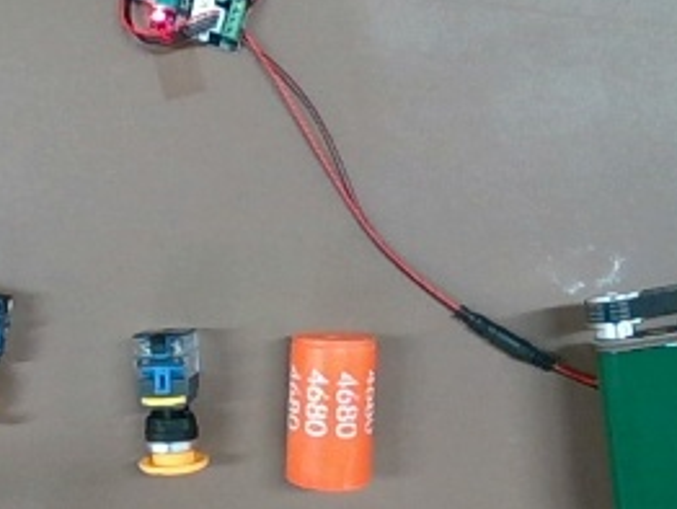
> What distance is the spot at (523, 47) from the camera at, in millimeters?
Approximately 553 millimeters.
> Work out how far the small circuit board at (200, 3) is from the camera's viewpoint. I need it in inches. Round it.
Approximately 21 inches.
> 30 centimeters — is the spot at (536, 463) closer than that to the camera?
Nope.
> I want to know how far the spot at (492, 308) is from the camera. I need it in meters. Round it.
Approximately 0.56 meters.
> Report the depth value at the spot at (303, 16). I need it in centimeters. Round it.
Approximately 55 centimeters.
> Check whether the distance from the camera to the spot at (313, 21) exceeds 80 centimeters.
Nope.
